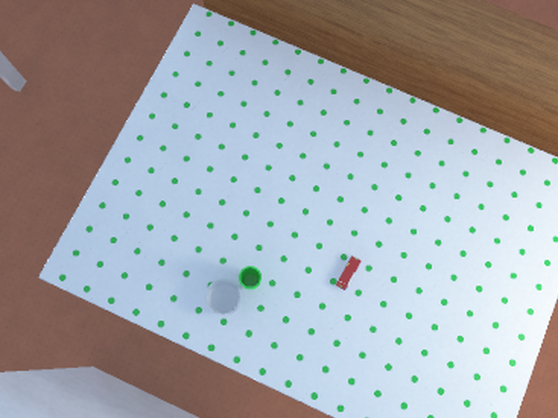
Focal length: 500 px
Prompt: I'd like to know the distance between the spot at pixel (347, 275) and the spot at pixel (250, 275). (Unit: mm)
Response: 208

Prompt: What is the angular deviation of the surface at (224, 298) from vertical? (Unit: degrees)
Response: 90

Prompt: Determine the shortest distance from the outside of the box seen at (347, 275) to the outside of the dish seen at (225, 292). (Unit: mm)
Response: 201

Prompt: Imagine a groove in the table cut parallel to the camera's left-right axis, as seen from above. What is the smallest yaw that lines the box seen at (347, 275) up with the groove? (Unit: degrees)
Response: 60

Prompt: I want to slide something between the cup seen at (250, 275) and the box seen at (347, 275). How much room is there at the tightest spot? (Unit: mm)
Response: 160

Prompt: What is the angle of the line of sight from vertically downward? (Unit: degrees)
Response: 17

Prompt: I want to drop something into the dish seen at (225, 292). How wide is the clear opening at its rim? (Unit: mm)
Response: 68

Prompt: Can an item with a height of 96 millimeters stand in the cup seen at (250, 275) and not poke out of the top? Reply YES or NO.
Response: NO

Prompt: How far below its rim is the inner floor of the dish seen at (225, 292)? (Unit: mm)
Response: 20

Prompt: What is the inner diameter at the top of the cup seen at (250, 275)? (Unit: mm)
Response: 39

